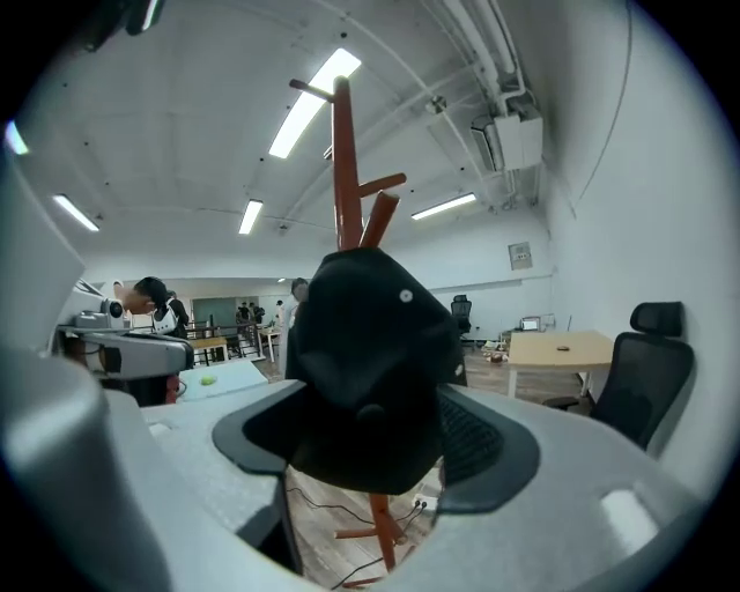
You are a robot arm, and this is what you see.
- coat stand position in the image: (343, 175)
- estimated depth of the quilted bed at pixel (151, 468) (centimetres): not in frame
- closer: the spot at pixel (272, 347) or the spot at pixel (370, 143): spot at pixel (370, 143)
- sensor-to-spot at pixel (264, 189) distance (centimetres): 281
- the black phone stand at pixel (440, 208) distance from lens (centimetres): not in frame
